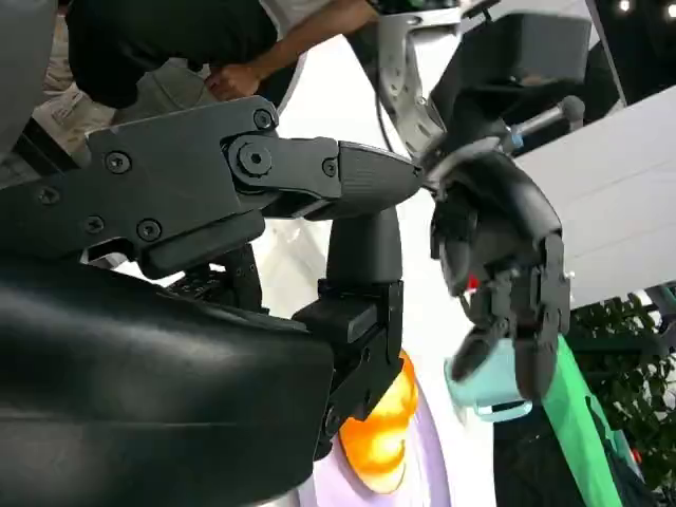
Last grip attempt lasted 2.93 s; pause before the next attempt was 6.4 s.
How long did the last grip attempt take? The last grip attempt took 2.93 s.
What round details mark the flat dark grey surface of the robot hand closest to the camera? It is dotted with round screw heads.
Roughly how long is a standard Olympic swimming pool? About 50 metres
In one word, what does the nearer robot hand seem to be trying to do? Grasping
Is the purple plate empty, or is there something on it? It is not empty; a shiny orange item is on it.
What distance is there between the spot at pixel (456,224) and the spot at pixel (469,203)? I need it in m. Number only. 0.015
The person near (244,75) is how far from the camera? I need it in m. Number only. 0.800
